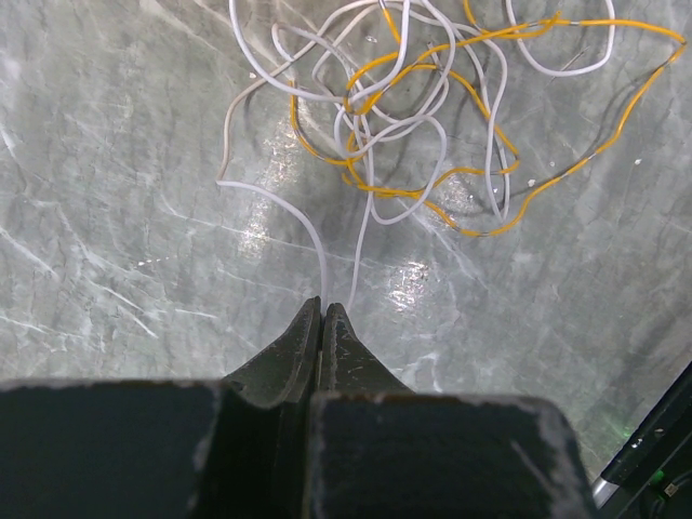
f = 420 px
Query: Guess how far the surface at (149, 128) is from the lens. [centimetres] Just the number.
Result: 18.1
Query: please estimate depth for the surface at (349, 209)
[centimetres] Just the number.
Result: 18.9
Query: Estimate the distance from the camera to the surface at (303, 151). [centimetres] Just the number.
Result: 18.2
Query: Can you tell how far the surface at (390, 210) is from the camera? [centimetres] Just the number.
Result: 18.9
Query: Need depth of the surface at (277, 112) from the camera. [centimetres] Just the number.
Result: 17.7
